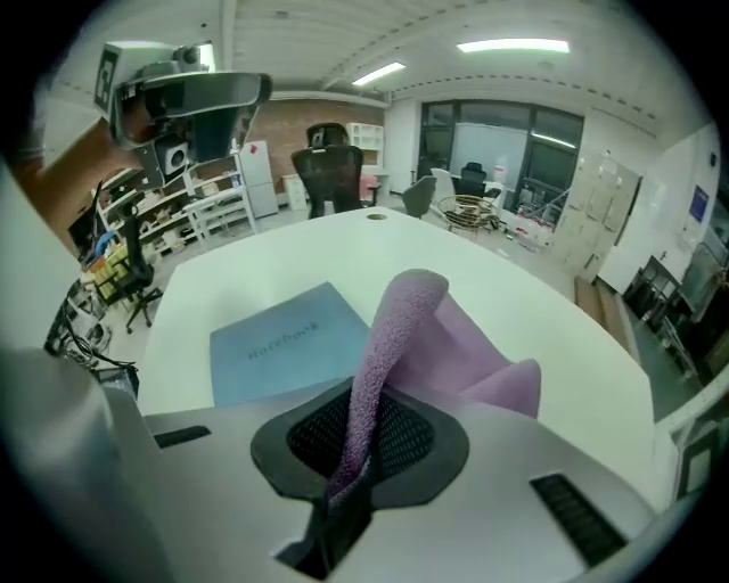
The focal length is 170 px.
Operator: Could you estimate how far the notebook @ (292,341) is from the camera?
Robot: Around 14.7 cm.
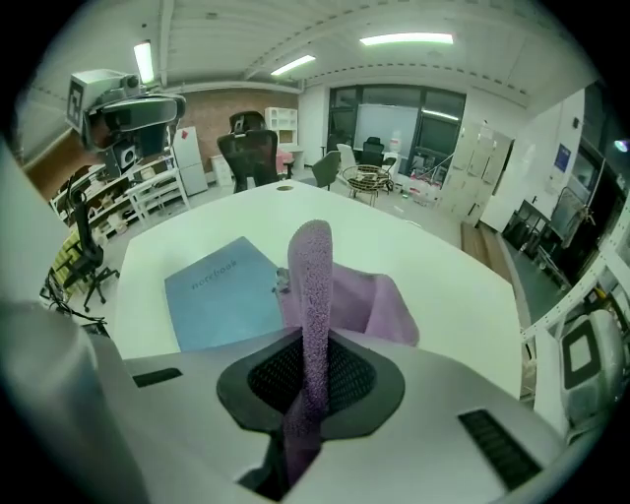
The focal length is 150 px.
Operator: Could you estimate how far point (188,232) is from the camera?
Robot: Around 27.9 cm.
